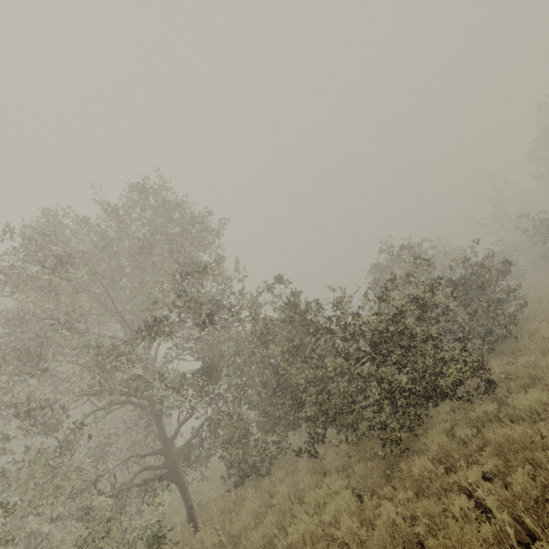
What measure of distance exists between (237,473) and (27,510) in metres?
5.84

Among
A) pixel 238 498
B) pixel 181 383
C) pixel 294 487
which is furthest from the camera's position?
pixel 238 498

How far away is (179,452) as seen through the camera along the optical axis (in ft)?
31.2

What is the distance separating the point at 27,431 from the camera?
261 inches

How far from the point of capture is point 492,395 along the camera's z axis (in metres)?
7.70

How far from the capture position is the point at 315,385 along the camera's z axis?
8.76 m

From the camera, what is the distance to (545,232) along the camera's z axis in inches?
748

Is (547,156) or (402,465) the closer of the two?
(402,465)

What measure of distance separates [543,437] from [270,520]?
639cm

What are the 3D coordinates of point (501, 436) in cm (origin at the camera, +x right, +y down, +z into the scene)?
(433, 308, 523)

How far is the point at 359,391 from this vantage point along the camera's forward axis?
8.26m

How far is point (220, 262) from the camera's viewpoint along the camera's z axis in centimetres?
1196

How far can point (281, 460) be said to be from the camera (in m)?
10.4

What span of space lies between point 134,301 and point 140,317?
2.48 m

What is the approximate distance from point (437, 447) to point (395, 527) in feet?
7.00

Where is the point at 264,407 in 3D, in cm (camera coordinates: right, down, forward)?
(-36, 493, 1015)

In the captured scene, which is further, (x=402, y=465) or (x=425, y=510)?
(x=402, y=465)

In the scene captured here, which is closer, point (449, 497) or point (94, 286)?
point (449, 497)

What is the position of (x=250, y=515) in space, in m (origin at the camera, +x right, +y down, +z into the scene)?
(-0.64, 6.50, 7.42)

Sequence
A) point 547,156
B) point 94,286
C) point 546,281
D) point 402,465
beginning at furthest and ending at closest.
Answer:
point 547,156 → point 546,281 → point 94,286 → point 402,465

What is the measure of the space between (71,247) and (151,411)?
6298 mm

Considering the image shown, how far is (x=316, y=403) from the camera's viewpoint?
324 inches

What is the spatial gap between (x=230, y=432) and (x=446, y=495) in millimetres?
6829
